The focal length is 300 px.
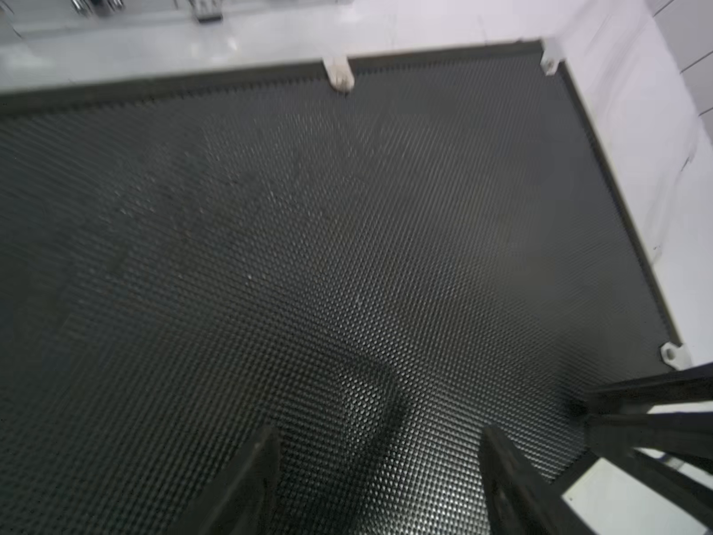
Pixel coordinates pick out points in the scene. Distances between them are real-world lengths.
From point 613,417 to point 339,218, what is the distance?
13.5cm

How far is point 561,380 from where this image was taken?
0.459ft

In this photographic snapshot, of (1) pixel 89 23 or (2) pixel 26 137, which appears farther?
(1) pixel 89 23

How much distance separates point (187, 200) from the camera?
101mm

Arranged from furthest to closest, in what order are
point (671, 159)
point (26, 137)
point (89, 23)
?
point (671, 159) > point (89, 23) > point (26, 137)

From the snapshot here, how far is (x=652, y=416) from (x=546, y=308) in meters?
0.053

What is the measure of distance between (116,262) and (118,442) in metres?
0.048

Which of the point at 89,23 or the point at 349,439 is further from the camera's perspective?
the point at 89,23

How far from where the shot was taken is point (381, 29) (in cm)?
20.2

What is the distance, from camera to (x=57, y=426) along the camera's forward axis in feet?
0.271

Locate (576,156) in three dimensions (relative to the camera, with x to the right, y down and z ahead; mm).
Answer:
(133, -63, 178)

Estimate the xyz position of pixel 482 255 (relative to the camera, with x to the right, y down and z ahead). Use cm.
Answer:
(6.1, -0.5, 14.2)

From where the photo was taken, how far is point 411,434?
0.111 meters

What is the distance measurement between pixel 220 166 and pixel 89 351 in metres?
0.065

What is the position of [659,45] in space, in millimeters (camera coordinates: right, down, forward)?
(335, -230, 320)

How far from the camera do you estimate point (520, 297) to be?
143 mm

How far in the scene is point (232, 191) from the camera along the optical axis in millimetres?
106

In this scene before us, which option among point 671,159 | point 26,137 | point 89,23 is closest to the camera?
point 26,137

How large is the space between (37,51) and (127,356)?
15.2 centimetres

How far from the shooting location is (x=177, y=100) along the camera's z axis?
0.383ft

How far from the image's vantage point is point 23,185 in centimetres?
9.2

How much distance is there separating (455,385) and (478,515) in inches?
1.72

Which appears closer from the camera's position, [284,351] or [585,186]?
[284,351]
